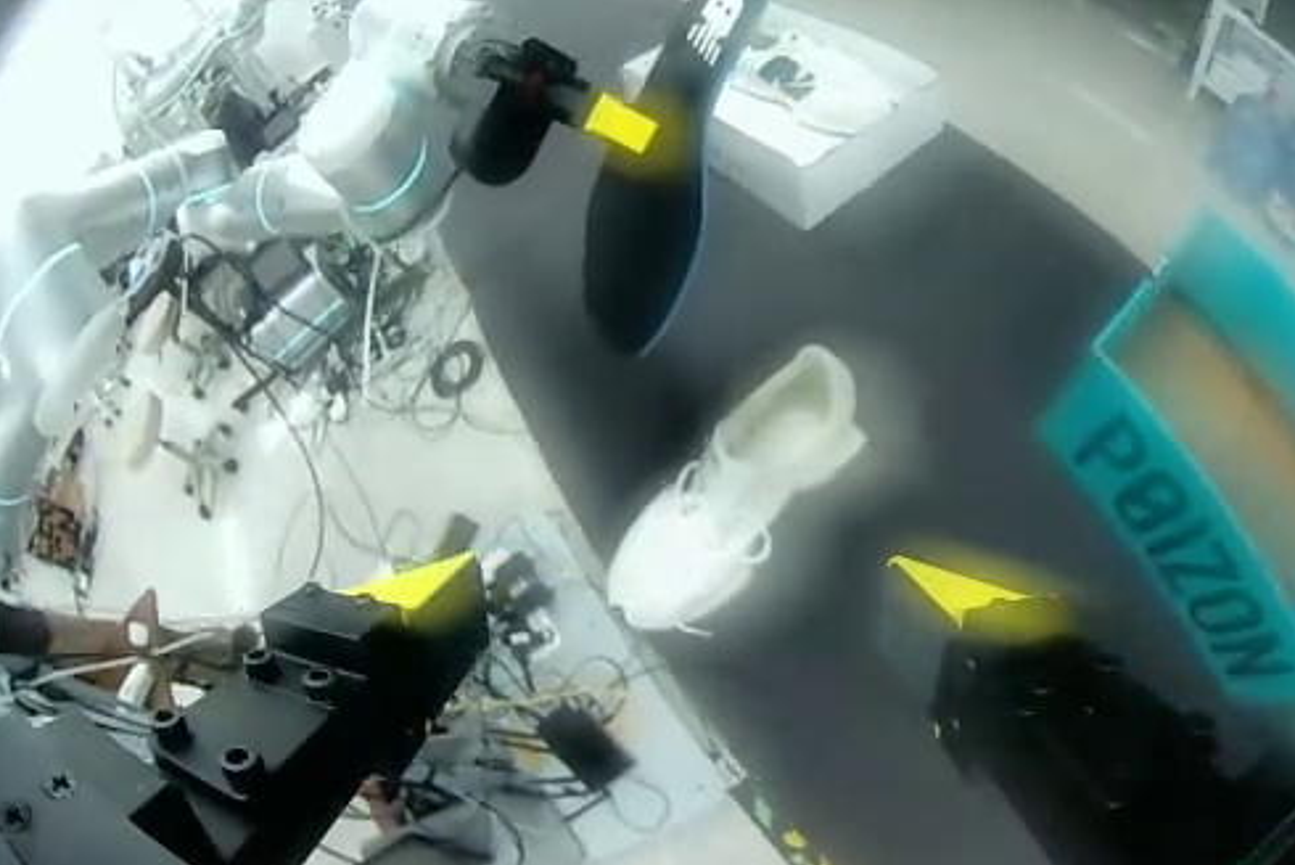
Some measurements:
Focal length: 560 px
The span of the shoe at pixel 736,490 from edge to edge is 8.1 centimetres.
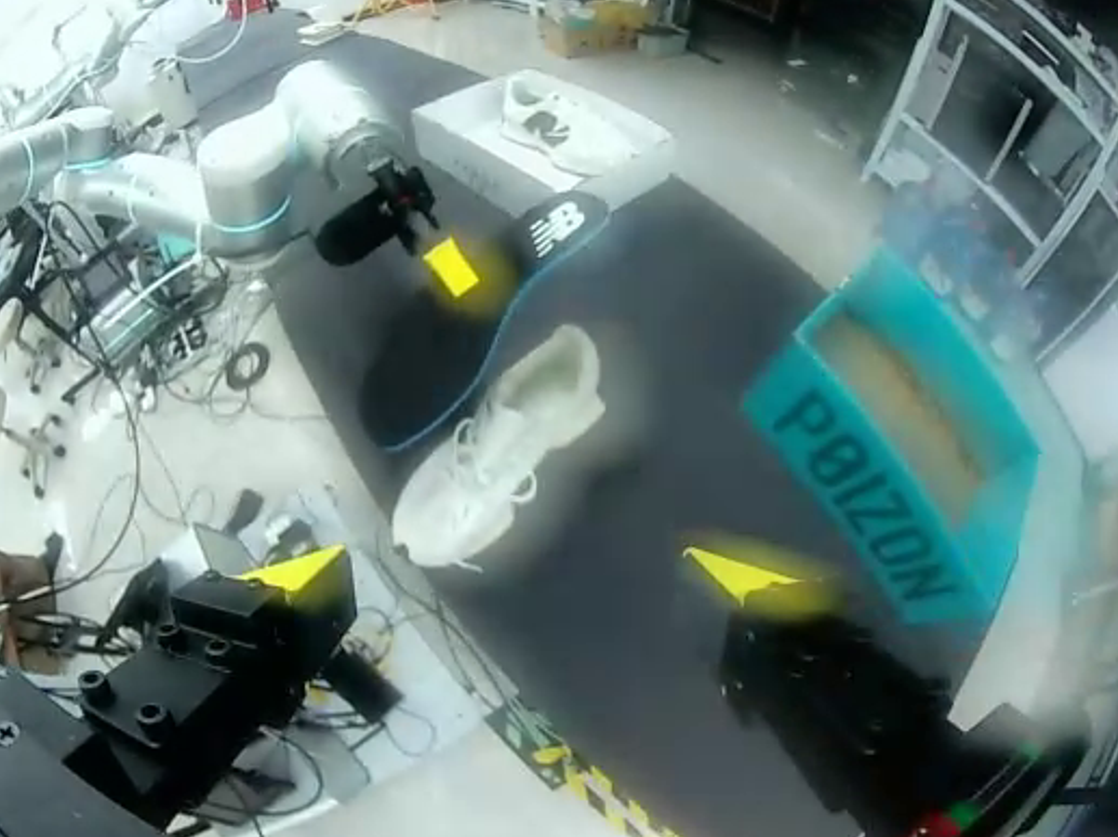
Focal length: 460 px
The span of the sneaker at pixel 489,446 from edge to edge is 8.8 centimetres.
